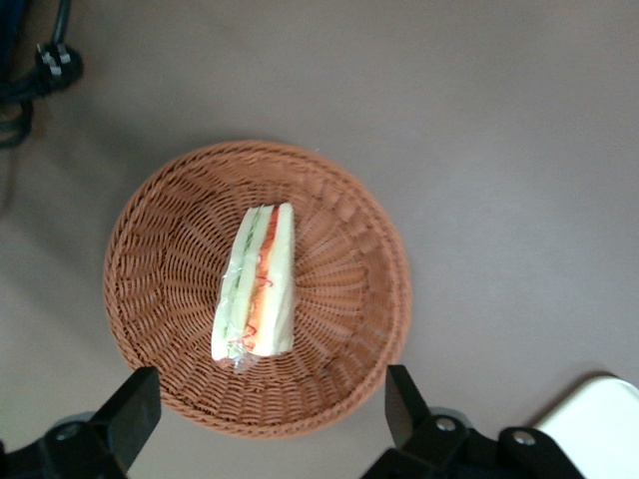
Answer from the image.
Query: So how far away from us is the basket at x=161, y=250 in this picture? I need it in cm. Answer in a sentence.
Result: The camera is separated from the basket at x=161, y=250 by 39.8 cm.
Query: How far back from the lens is the spot at x=204, y=50? I need it in cm. Answer in a sentence.
Result: The camera sees the spot at x=204, y=50 at a depth of 37.9 cm.
Query: Compare the depth of the spot at x=356, y=120 and the spot at x=311, y=435; which is closer to the camera? Answer in a sentence.
Result: The nearer to the camera, of the spot at x=356, y=120 and the spot at x=311, y=435, is the spot at x=356, y=120.
Query: how far is it the basket at x=161, y=250 to the spot at x=475, y=67
I need it in cm. Answer in a sentence.
Result: The distance from the basket at x=161, y=250 to the spot at x=475, y=67 is 36.1 cm.
Query: Give the depth of the spot at x=131, y=287 relative to the camera. I need it in cm. Answer in a sentence.
Result: Measured from the camera, the spot at x=131, y=287 is 38.7 cm away.
Query: the depth at the spot at x=475, y=67? I need it in cm. Answer in a sentence.
Result: The spot at x=475, y=67 has a depth from the camera of 37.0 cm.
